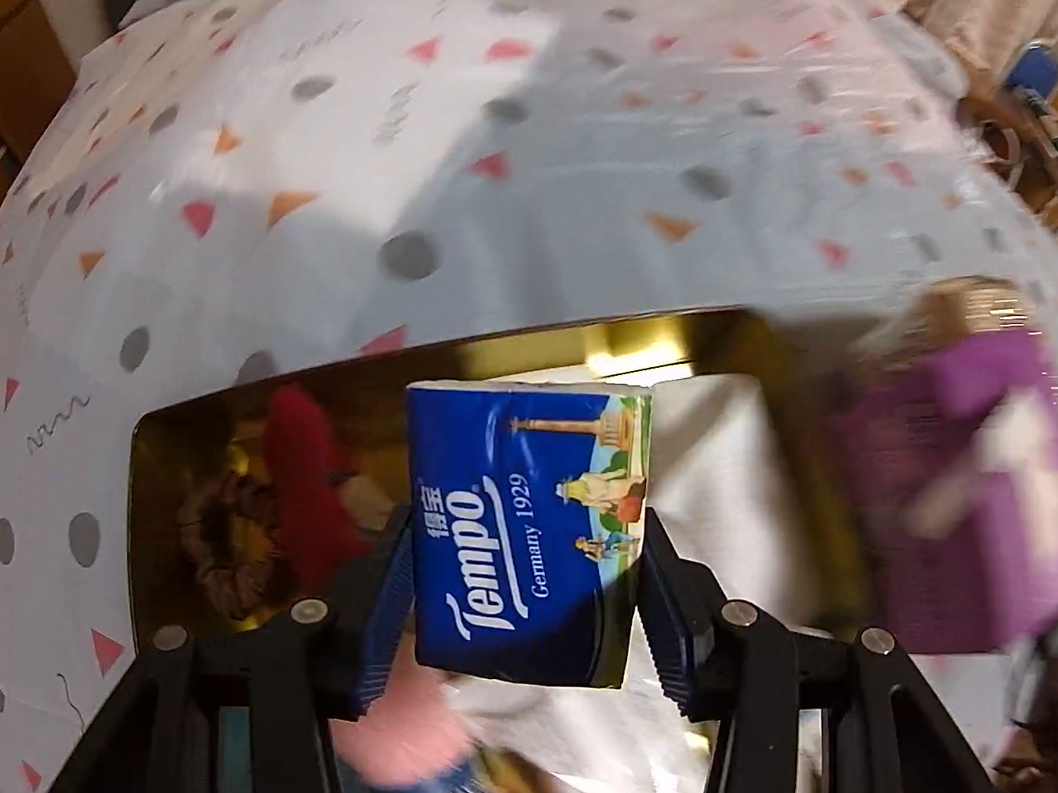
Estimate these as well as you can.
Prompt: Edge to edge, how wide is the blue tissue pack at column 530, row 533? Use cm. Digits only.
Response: 4.6

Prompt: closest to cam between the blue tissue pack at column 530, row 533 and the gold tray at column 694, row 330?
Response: blue tissue pack

